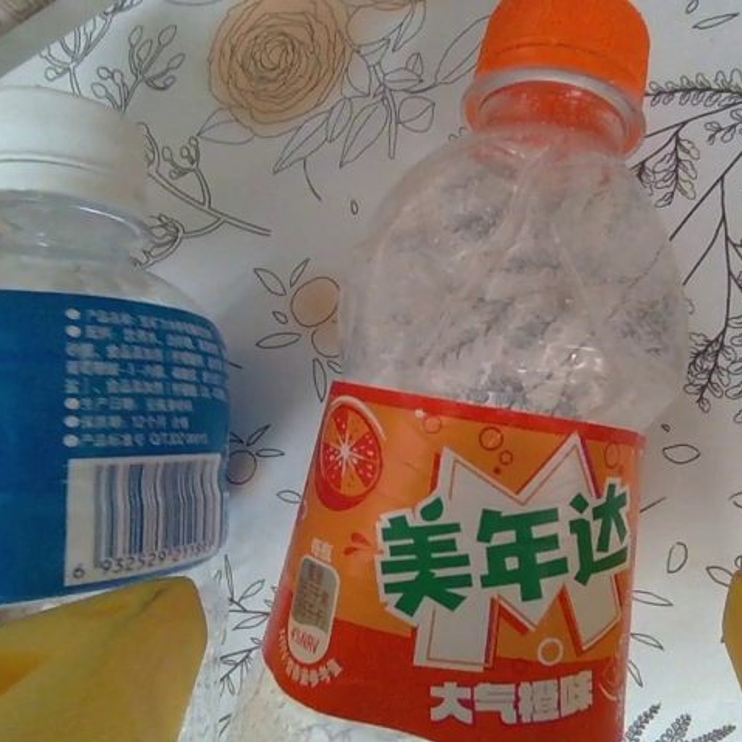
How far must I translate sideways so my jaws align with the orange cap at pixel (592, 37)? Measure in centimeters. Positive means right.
2.1
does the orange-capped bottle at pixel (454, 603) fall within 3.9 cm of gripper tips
yes
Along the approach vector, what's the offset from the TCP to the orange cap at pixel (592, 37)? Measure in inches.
1.6
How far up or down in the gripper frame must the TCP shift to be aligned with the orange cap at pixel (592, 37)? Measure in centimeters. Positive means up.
7.9
